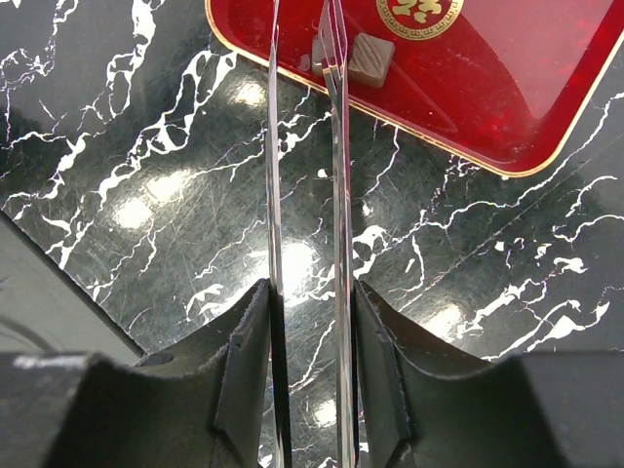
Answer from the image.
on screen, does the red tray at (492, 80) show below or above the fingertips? above
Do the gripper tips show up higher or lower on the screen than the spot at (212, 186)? lower
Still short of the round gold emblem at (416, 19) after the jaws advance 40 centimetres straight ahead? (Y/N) N
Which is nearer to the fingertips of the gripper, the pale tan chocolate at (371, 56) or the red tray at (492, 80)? pale tan chocolate
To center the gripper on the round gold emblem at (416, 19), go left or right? right
